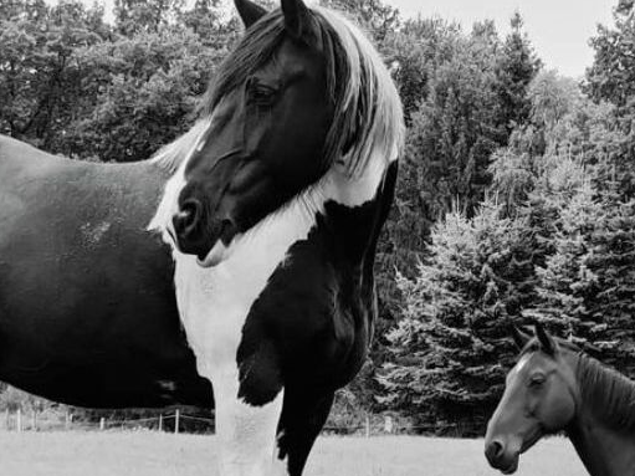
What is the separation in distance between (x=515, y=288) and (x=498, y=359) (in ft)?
7.83

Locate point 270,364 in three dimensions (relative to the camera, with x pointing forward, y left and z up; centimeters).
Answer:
(415, 17, -46)

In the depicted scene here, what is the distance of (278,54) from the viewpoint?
13.6ft

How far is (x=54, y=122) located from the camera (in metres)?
41.1

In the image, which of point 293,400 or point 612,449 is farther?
point 612,449

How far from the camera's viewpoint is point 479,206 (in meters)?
39.3

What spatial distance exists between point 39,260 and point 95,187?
1.26 feet

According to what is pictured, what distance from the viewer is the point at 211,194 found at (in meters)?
3.95

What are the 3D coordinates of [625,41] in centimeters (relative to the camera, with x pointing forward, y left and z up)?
(4228, -1119, 706)

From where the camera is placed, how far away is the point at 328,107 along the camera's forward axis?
4170 millimetres

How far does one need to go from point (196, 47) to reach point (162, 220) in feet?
123

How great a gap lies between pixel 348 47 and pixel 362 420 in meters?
30.0

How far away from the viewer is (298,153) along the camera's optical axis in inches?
163

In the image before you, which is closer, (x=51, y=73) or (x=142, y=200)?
(x=142, y=200)

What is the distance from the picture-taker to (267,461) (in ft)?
13.7

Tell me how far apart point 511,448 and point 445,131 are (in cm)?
3617

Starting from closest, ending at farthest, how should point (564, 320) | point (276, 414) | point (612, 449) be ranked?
point (276, 414)
point (612, 449)
point (564, 320)

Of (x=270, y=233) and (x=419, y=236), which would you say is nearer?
(x=270, y=233)

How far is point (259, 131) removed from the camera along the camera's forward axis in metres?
4.09

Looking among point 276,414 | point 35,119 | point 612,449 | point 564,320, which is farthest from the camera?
point 35,119

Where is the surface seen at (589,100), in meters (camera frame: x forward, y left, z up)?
(45.40, -10.66, 5.35)

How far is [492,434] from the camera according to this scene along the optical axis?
7.08m

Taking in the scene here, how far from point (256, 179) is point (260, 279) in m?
0.37
